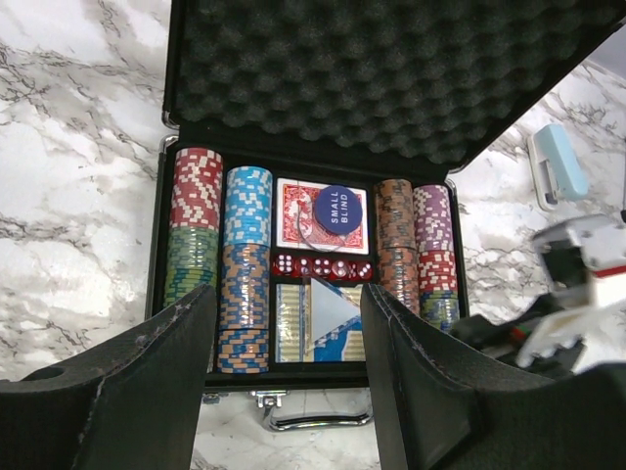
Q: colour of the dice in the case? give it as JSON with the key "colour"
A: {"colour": "red"}
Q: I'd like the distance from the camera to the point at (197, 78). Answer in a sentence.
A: The range from the camera to the point at (197, 78) is 0.323 meters.
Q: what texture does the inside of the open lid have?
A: It's lined with dark foam covered in rows of bumps, like an egg crate.
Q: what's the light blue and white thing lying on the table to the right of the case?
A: It looks like a small stapler.
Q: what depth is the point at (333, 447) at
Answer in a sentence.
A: The point at (333, 447) appears at a camera distance of 0.368 meters.
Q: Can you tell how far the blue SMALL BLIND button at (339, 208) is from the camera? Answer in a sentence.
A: From where the picture was taken, the blue SMALL BLIND button at (339, 208) is about 0.396 meters away.
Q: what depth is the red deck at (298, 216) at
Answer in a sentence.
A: In this image, the depth of the red deck at (298, 216) is roughly 0.387 meters.
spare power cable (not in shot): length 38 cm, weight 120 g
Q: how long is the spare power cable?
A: 38 cm
